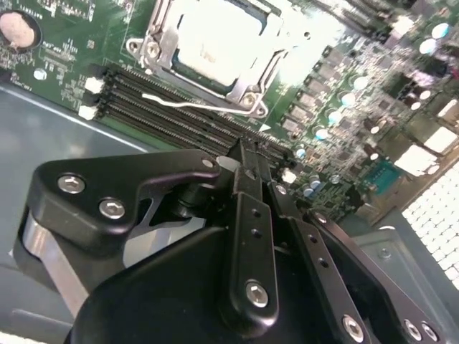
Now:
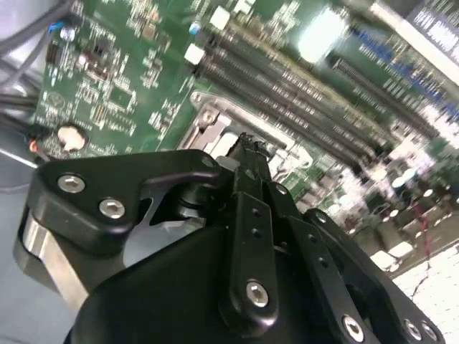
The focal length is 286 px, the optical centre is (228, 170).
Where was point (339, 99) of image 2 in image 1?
out of view
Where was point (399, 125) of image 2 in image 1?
out of view
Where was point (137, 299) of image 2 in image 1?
on the gripper
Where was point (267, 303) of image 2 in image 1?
on the gripper
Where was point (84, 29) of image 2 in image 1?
out of view
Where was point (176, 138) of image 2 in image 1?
[145, 19]
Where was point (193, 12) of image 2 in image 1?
out of view
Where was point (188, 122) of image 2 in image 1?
out of view
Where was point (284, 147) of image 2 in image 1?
[279, 14]
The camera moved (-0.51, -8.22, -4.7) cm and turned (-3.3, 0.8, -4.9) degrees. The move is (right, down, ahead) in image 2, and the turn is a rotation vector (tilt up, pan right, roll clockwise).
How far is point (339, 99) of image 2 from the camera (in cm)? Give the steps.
Same point in image 1: out of view, so can't triangulate
Depth ~ 18.5 cm
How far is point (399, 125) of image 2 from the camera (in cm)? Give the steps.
Same point in image 1: out of view, so can't triangulate
Depth ~ 19.3 cm
